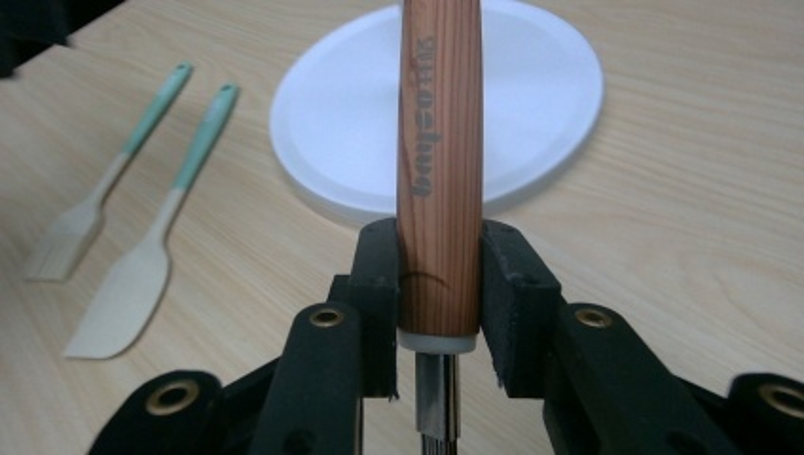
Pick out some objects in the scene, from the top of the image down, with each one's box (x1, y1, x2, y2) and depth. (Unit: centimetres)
- white round plate: [269, 0, 603, 222]; 26.2 cm
- white spatula: [25, 63, 192, 281]; 24.9 cm
- white spatula: [64, 83, 239, 358]; 22.5 cm

